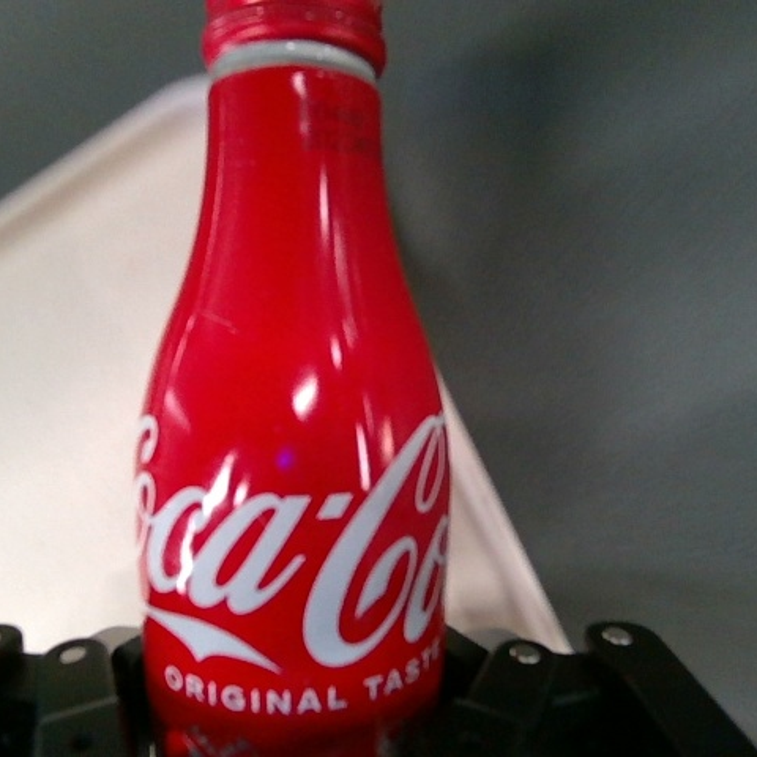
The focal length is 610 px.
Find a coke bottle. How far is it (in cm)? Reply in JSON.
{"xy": [294, 481], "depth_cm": 8.1}
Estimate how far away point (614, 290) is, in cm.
16.3
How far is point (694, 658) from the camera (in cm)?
16.8
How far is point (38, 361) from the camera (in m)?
0.202
